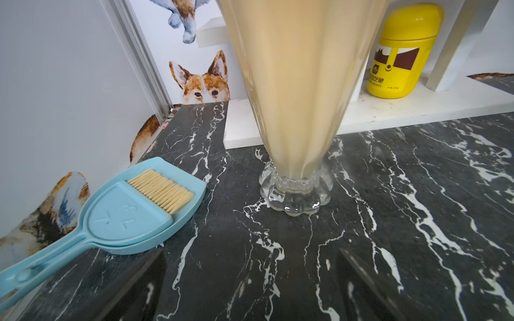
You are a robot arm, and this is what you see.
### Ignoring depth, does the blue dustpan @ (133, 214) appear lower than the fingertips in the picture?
no

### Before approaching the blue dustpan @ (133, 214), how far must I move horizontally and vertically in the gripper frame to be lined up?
left 13.8cm, down 6.4cm

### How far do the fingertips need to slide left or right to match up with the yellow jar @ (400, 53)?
right 23.2cm

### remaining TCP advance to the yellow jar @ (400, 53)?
25.3cm

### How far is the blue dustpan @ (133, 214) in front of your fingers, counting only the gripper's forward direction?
9.8cm

